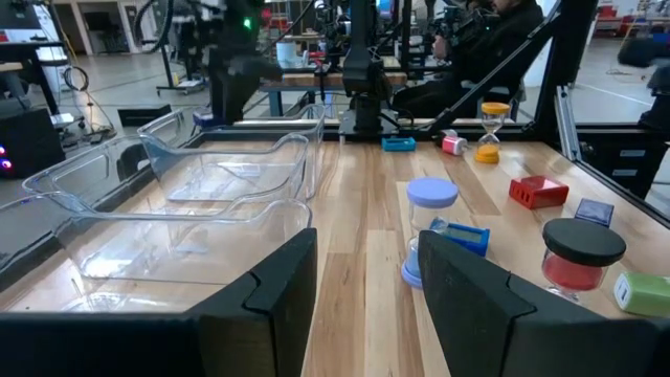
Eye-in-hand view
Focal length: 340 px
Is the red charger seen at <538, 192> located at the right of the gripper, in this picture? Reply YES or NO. YES
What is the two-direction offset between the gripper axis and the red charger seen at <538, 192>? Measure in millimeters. right 251 mm and down 95 mm
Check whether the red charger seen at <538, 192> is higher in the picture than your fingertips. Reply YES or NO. YES
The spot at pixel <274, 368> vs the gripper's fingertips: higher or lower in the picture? lower
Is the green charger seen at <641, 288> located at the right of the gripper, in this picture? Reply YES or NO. YES
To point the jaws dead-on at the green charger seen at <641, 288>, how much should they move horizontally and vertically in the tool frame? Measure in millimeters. right 240 mm and down 114 mm
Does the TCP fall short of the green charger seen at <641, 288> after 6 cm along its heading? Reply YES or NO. YES
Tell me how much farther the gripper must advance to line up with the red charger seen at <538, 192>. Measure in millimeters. about 317 mm
